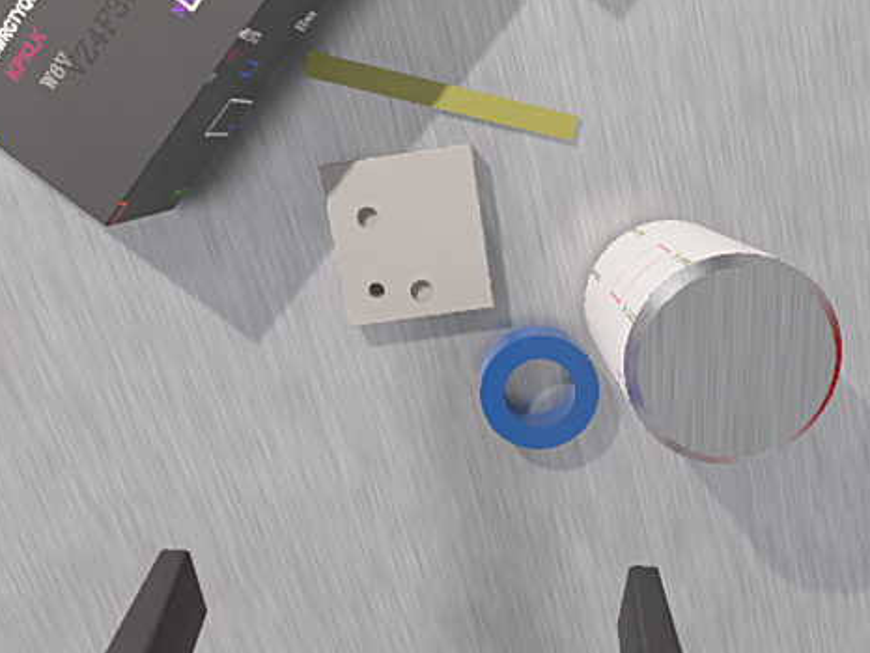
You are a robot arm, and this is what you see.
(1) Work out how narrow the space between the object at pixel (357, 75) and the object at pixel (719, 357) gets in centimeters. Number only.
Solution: 5
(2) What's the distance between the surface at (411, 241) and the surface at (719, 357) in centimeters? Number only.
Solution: 15
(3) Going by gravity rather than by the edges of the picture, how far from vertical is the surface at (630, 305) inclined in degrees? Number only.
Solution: 0
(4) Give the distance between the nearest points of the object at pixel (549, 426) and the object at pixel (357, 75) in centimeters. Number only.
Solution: 8
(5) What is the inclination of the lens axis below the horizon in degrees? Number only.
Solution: 77
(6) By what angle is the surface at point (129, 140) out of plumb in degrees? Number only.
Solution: 90
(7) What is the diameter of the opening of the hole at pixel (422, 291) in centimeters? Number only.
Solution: 1
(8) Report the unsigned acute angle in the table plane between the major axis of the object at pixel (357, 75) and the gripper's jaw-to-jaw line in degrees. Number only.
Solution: 11
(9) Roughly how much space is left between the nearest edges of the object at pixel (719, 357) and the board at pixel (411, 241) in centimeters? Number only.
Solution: 4
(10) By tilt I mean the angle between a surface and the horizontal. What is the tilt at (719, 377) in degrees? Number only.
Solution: 0
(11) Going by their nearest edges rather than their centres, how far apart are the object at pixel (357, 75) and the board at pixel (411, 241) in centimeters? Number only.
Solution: 1
